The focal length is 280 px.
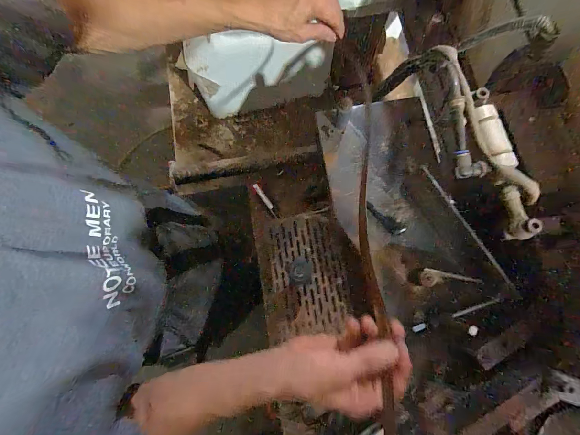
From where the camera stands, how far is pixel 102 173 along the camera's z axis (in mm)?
341

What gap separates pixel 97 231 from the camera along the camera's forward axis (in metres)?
0.28

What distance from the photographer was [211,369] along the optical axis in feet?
1.12

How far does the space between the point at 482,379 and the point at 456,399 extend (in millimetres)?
43

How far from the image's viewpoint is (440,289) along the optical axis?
0.41m

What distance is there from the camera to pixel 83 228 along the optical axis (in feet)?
0.86

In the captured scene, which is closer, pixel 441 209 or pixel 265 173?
pixel 441 209

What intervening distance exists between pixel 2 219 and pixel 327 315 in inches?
16.45

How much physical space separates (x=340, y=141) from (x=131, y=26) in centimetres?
33.7

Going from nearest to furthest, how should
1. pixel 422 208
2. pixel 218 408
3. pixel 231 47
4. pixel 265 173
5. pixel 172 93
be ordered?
pixel 218 408, pixel 422 208, pixel 231 47, pixel 265 173, pixel 172 93

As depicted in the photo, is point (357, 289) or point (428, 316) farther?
point (357, 289)

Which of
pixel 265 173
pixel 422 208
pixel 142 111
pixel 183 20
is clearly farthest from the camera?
pixel 142 111

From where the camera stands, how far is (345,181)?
1.523 feet

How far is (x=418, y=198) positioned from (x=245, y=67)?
0.50m

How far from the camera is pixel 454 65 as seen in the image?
1.185 ft

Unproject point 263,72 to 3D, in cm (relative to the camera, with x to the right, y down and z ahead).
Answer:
(-6.4, -35.6, 68.8)

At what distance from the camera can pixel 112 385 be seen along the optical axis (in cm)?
26.0

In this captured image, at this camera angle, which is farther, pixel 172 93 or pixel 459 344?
pixel 172 93

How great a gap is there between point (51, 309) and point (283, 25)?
40.3 centimetres

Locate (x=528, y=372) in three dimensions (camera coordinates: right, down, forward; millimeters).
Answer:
(281, 183, 329)

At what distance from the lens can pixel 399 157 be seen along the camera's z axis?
18.50 inches

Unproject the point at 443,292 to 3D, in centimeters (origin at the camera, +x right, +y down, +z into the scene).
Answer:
(22.6, 11.0, 41.2)

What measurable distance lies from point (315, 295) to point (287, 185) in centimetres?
35.5
